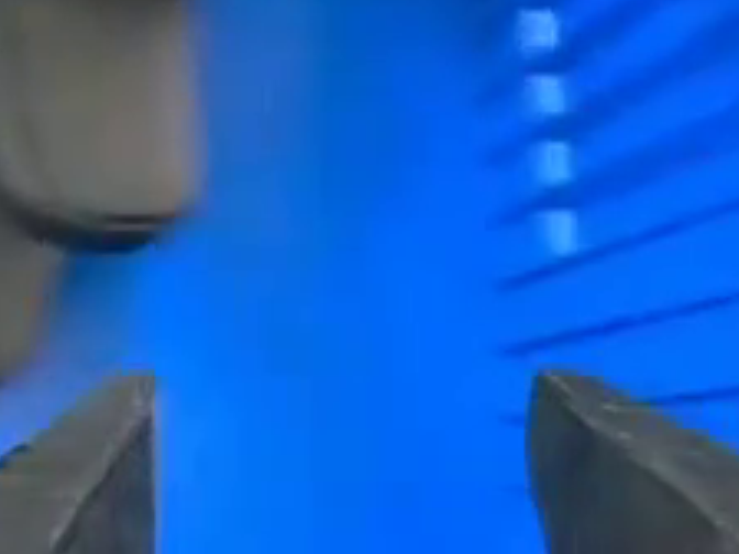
In this image, the depth of the point at x=143, y=403 is roughly 9.5 centimeters.
In camera coordinates, the point at x=447, y=206 has a depth of 31.7 centimeters.
The point at x=460, y=1 appears at a camera distance of 33.2 centimeters.
In this image, the depth of the point at x=608, y=532 is roughly 9.1 centimeters.
From the viewpoint of this photo, the point at x=605, y=539 is 9.2 centimeters away.
By my estimate, the point at x=506, y=420 is 30.8 centimeters from the camera.
